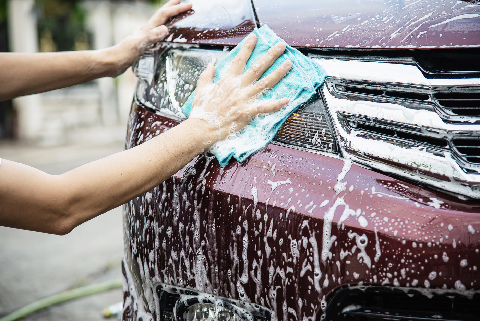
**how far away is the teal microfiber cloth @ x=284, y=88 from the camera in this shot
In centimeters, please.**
Roughly 98.1cm.

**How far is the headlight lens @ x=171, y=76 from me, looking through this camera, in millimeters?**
Roughly 1102mm.

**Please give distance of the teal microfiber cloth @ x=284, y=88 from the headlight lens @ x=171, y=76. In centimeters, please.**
Roughly 23.0cm.

